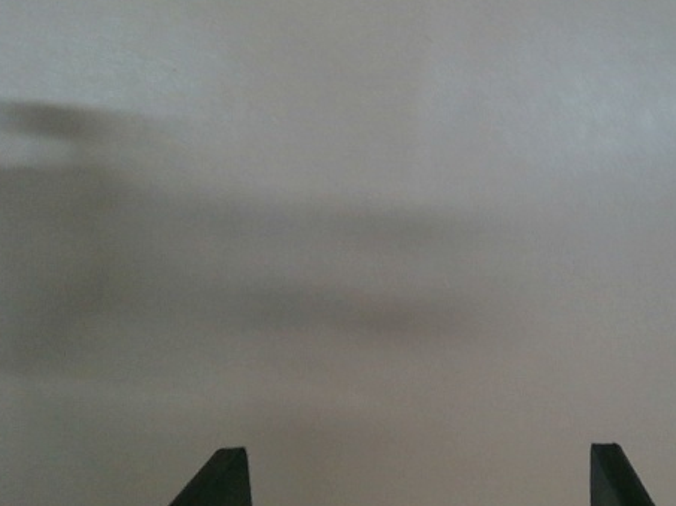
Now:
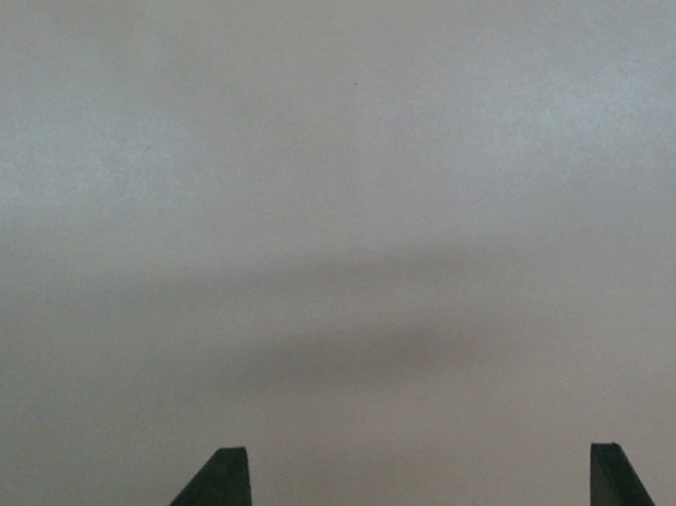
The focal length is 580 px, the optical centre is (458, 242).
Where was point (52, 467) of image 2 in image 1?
[8, 412]
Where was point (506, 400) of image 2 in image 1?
[532, 433]
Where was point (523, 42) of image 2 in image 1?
[635, 26]
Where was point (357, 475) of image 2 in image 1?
[348, 483]
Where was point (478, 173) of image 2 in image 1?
[552, 171]
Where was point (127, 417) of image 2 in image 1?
[100, 372]
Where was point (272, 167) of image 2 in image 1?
[313, 120]
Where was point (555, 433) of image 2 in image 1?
[580, 479]
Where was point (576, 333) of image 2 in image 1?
[628, 373]
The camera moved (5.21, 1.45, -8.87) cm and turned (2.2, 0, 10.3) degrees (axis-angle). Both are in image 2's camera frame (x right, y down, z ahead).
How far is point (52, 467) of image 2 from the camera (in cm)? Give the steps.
Same point in image 1: (8, 412)
Lens distortion: too large to triangulate
Estimated depth ≈ 67.7 cm
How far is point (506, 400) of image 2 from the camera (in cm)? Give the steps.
Same point in image 1: (532, 433)
Lens distortion: small
Without the rotation = (532, 433) rotated by (-2.2, 0, -10.3) degrees = (568, 441)
Shift in x = 568 − 506 = 62 px
Pixels from centre = 568 − 458 = 110 px
Depth = (focal length × move right − pixels from centre × move ahead) / shift = (580 × 5.21 − 110 × (-8.87)) / 62 = (3021.8 − (-975.7)) / 62 = 3997.5 / 62 = 64.5 cm
